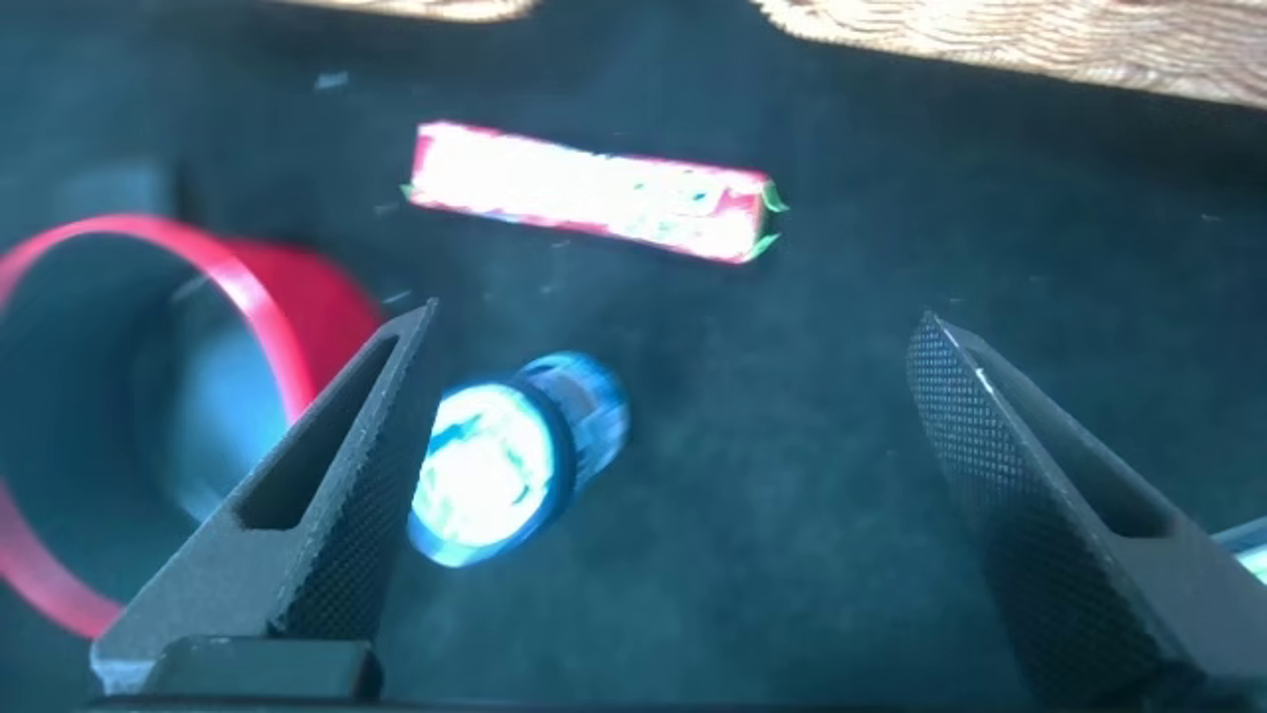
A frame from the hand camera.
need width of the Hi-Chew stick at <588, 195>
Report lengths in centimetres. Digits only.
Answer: 2.7
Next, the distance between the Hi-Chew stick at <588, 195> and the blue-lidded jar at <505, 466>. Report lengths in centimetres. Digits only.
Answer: 10.1
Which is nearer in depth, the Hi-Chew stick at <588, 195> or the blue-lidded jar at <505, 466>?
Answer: blue-lidded jar
